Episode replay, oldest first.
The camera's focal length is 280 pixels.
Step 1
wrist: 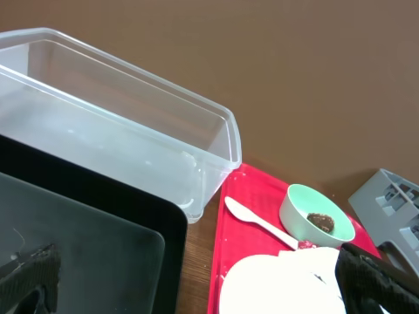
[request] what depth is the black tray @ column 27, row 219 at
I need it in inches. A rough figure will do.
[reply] Around 10 inches
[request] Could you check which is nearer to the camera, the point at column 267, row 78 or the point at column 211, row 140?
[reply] The point at column 211, row 140
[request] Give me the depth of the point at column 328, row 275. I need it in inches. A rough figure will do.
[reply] Around 14 inches
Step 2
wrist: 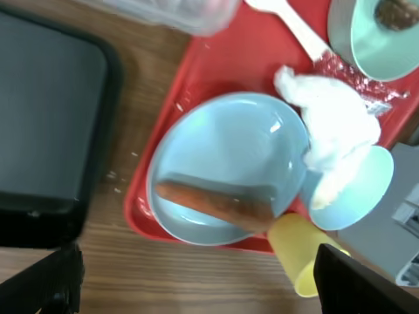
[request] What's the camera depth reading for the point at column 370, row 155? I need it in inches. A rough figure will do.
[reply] Around 14 inches
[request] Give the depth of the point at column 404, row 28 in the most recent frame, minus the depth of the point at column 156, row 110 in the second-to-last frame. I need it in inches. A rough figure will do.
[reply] -7 inches
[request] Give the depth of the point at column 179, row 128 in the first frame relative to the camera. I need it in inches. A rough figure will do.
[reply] Around 19 inches
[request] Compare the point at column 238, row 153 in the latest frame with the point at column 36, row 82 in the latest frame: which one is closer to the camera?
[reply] The point at column 36, row 82 in the latest frame
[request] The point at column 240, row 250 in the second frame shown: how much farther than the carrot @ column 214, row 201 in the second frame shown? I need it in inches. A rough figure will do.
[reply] Around 2 inches
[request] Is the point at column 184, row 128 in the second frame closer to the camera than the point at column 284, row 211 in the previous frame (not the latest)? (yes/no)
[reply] Yes
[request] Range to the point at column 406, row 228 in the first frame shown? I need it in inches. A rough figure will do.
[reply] Around 20 inches
